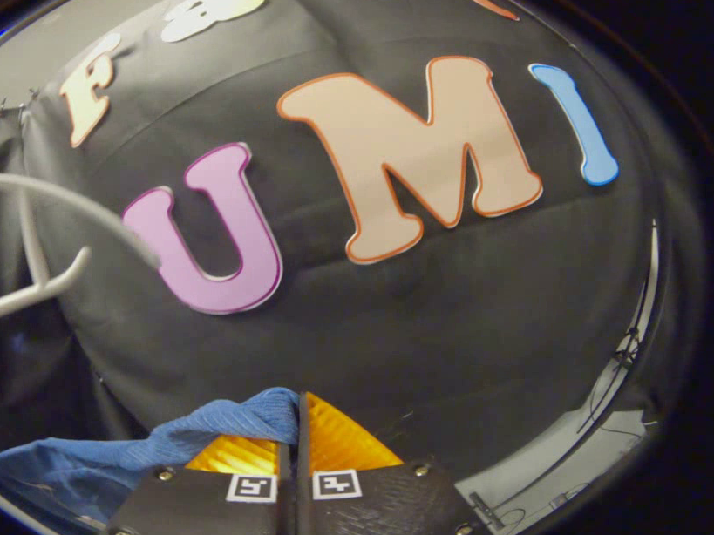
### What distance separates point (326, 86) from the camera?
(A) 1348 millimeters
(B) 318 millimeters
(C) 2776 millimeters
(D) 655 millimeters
B

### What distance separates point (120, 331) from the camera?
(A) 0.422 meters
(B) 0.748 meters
A

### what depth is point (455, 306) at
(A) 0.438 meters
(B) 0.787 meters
A

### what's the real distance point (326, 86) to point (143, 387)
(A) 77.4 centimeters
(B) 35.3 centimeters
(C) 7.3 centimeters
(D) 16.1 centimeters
A

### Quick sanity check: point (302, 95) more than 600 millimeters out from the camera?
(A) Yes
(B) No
B

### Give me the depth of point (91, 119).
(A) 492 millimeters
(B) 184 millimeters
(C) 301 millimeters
C

